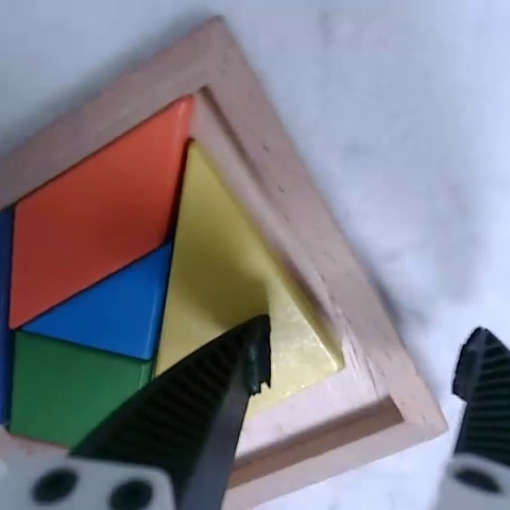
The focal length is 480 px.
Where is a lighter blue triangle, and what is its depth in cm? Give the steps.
Location: (114, 316)
Edges: (95, 285), (136, 357)
Apparent size = √((136 - 95)² + (357 - 285)²) = 83 px
Real size ≈ 2.5 cm
Distance = focal length × real size / apparent size = 480 × 2.5 / 83 = 14.5 cm
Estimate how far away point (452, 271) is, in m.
0.13
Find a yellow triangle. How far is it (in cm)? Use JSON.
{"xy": [227, 281], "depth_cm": 13.2}
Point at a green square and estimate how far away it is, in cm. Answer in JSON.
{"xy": [69, 385], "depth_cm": 14.7}
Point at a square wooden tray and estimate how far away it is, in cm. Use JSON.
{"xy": [373, 409], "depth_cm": 15.4}
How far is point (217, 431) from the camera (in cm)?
9.4
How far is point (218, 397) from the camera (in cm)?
9.9
